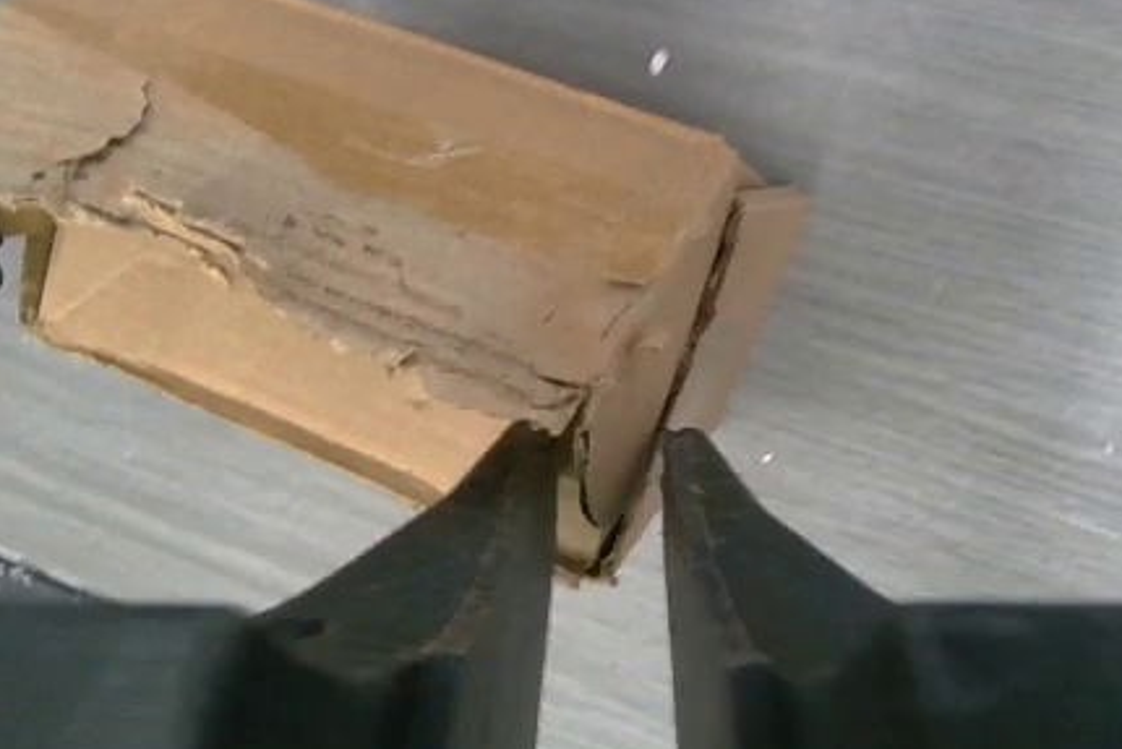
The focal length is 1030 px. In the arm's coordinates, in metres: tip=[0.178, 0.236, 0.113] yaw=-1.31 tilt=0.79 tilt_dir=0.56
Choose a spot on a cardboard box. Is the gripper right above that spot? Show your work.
Cardboard box: at (356, 236)
Where the gripper would land: (605, 448)
Error right in the picture ≈ -0.018 m
Error up in the picture ≈ 0.032 m
Picture right, in the arm's axes = (cos(yaw), sin(yaw)) = (cos(-1.31), sin(-1.31)) = (0.258, -0.966)
Picture up, in the arm's axes = (-sin(yaw), cos(yaw)) = (0.966, 0.258)
Move = error right × picture right + error up × picture up = -0.018 × (0.258, -0.966) + 0.032 × (0.966, 0.258) = (0.026, 0.026) m
Goal = tip + move = (0.178, 0.236) + (0.026, 0.026) = (0.204, 0.262) m
Distance to move = √(0.026² + 0.026²) = 0.037 m
Lined up (within 0.02 m)? 0.037 ≥ 0.02, so no
